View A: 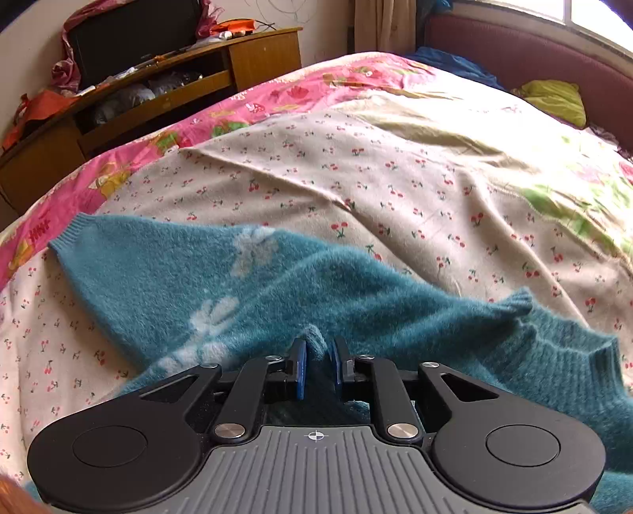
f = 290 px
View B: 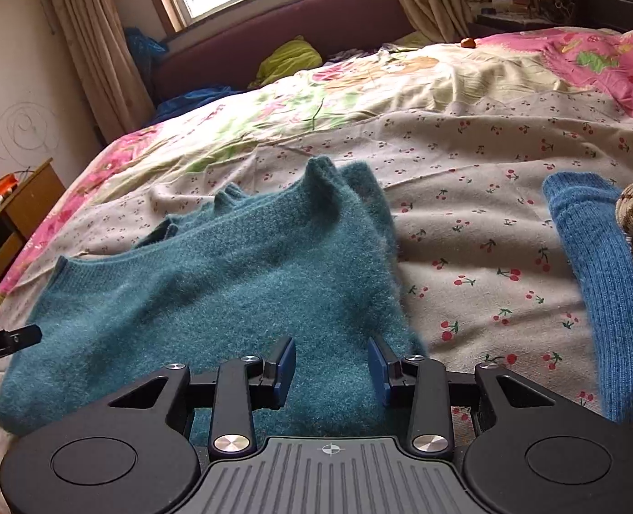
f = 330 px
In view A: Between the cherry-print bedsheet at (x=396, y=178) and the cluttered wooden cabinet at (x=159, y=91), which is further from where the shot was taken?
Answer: cluttered wooden cabinet
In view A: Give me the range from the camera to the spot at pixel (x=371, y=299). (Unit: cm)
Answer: 19.9
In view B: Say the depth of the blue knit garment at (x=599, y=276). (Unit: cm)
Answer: 15.1
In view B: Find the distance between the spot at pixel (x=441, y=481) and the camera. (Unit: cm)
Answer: 4.5
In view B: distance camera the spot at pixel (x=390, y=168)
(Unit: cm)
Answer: 36.2
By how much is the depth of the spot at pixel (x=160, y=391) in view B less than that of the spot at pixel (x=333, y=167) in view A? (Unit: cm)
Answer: 24.1
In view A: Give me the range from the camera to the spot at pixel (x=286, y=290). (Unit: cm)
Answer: 19.7
